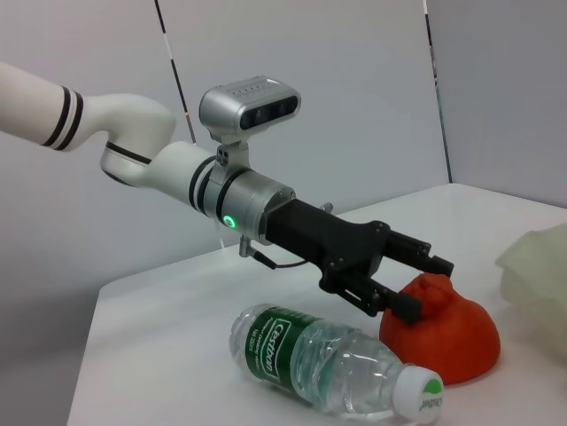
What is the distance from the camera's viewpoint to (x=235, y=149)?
45.2 centimetres

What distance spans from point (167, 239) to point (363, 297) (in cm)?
51.4

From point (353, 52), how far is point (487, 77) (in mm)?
205

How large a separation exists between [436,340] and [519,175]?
1.477 ft

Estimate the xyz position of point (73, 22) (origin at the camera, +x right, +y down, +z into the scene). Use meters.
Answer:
(-0.300, -0.266, 0.754)

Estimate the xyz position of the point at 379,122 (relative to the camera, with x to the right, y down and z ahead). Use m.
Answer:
(0.147, -0.151, 0.879)

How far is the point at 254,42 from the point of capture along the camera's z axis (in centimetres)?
81.1

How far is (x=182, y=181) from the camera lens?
1.572 ft

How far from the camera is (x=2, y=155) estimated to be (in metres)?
0.747

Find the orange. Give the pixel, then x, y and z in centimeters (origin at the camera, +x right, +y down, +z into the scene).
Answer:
(444, 342), at (11.0, 9.1, 38.4)

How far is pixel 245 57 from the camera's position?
0.814 m

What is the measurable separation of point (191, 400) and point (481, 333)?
23.6 cm

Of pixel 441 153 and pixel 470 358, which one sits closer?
pixel 470 358

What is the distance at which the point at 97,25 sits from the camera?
761mm

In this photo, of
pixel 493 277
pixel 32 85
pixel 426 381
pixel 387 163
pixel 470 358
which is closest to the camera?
pixel 426 381

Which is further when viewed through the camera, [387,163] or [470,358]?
[387,163]

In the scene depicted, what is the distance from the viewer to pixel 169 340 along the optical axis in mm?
568

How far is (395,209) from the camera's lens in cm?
85.4
